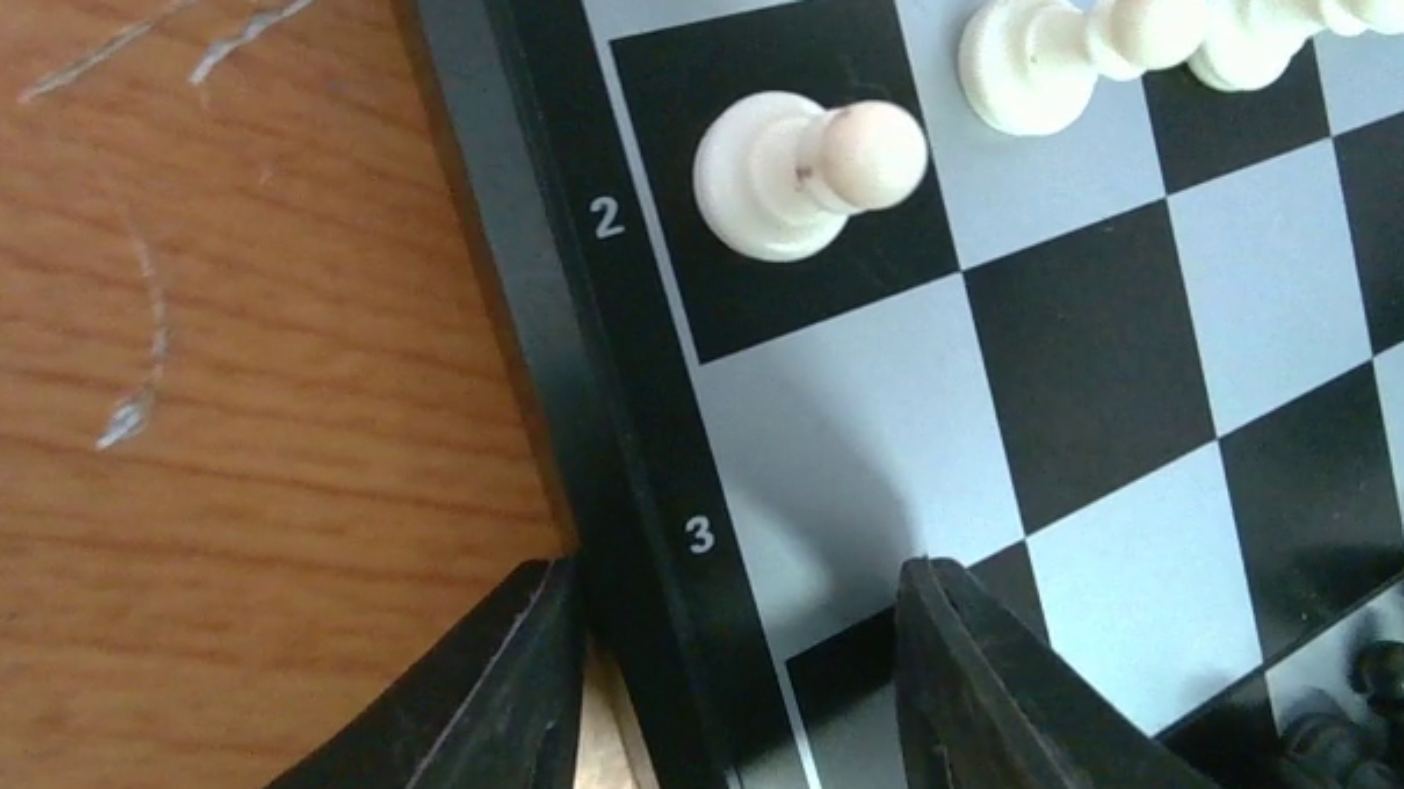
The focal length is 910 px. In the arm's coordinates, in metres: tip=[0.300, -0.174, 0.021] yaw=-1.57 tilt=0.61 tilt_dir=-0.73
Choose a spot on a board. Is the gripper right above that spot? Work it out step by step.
Board: at (1147, 367)
Going straight down, the gripper lands at: (726, 605)
Gap right in the image ~ 0.060 m
Gap up in the image ~ 0.024 m
Image right, in the arm's axes = (cos(yaw), sin(yaw)) = (cos(-1.57), sin(-1.57)) = (0.001, -1.000)
Image up, in the arm's axes = (-sin(yaw), cos(yaw)) = (1.000, 0.001)
Move = gap right * image right + gap up * image up = 0.060 * (0.001, -1.000) + 0.024 * (1.000, 0.001) = (0.024, -0.060) m
Target = tip + move = (0.300, -0.174) + (0.024, -0.060) = (0.324, -0.234) m
Length of the move = sqrt(0.024**2 + (-0.060)**2) = 0.065 m
Lined up (within 0.02 m)? 0.065 >= 0.02, so no
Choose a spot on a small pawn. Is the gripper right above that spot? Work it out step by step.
Small pawn: at (1033, 54)
Going straight down, the gripper lands at: (726, 605)
Gap right in the image ~ 0.035 m
Gap up in the image ~ 0.061 m
Image right, in the arm's axes = (cos(yaw), sin(yaw)) = (cos(-1.57), sin(-1.57)) = (0.001, -1.000)
Image up, in the arm's axes = (-sin(yaw), cos(yaw)) = (1.000, 0.001)
Move = gap right * image right + gap up * image up = 0.035 * (0.001, -1.000) + 0.061 * (1.000, 0.001) = (0.061, -0.035) m
Target = tip + move = (0.300, -0.174) + (0.061, -0.035) = (0.361, -0.209) m
Length of the move = sqrt(0.061**2 + (-0.035)**2) = 0.070 m
Lined up (within 0.02 m)? 0.070 >= 0.02, so no
